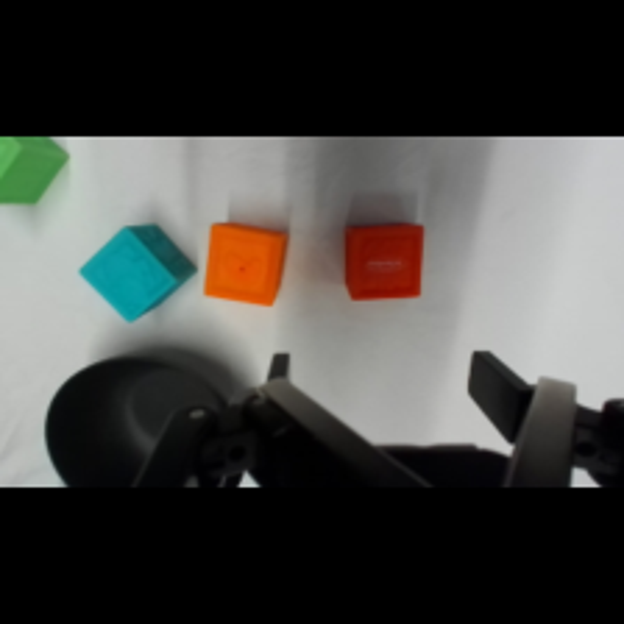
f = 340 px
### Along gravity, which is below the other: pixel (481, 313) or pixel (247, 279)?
It's pixel (481, 313).

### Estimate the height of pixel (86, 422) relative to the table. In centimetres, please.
Its height is 3.3 cm.

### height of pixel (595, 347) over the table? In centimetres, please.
It's 0.0 cm up.

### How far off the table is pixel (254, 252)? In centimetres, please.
Its height is 4.7 cm.

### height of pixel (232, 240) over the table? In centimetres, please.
Its height is 4.8 cm.

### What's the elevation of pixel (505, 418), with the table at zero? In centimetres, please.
It's 20.0 cm up.

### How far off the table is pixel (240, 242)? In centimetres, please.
Its height is 4.8 cm.

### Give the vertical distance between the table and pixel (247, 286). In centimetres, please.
It's 4.7 cm up.

